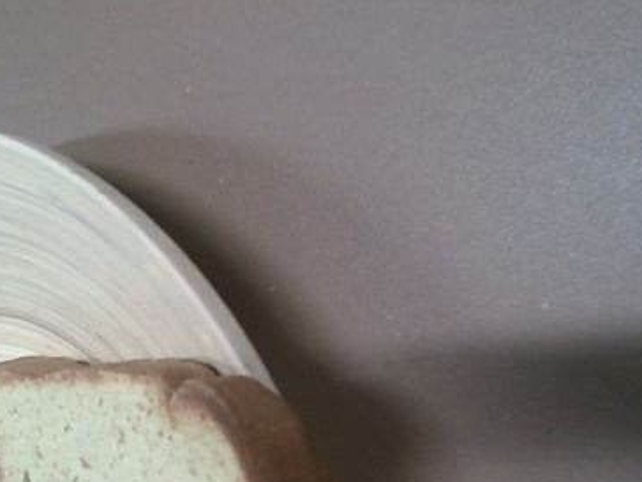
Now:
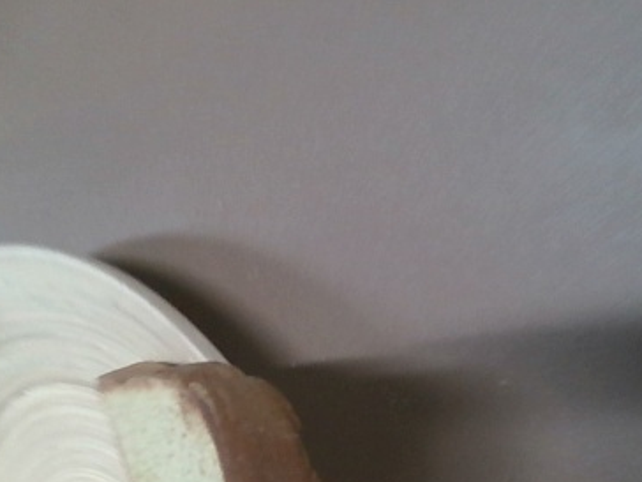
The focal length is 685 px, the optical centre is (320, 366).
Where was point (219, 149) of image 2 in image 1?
[202, 19]
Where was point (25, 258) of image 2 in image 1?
out of view
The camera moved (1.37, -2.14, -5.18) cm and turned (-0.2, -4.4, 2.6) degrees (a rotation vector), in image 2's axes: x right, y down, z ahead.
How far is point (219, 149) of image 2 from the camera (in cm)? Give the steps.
Match in image 1: (202, 19)
Lens distortion: small
Corrected for the turn = (202, 19) rotated by (0.2, 4.4, -2.6) degrees = (240, 24)
Shift in y = 24 − 149 = -125 px
Pixels from centre = 24 − 366 = -342 px
Depth = (focal length × move down − pixels from centre × move ahead) ÷ shift = (685 × (-2.14) − (-342) × (-5.18)) ÷ (-125) = (-1465.9 − 1771.56) ÷ (-125) = -3237.46 ÷ (-125) = 25.9 cm
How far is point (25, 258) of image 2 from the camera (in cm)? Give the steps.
Match in image 1: out of view, so can't triangulate
Depth by eye ≈ 26.3 cm
